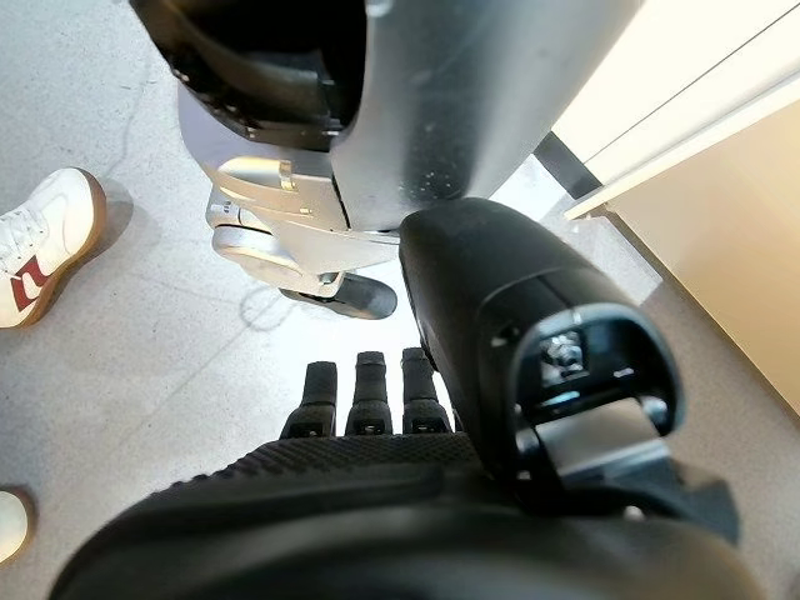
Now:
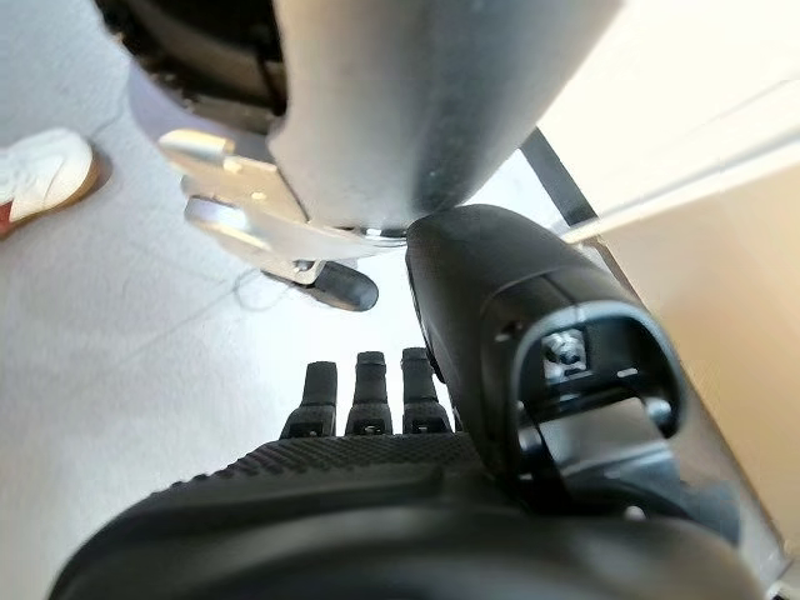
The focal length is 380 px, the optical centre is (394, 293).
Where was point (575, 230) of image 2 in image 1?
[581, 203]
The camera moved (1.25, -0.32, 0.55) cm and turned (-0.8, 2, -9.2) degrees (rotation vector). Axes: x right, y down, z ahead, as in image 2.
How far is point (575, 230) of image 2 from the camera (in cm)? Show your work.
In image 1: (581, 203)
Lens distortion: small
Without the rotation = (581, 203) rotated by (0.8, -2, 9.2) degrees = (577, 229)
Disparity in x = 577 - 575 = 2 px, too small to triangulate
Depth ~ 79.2 cm
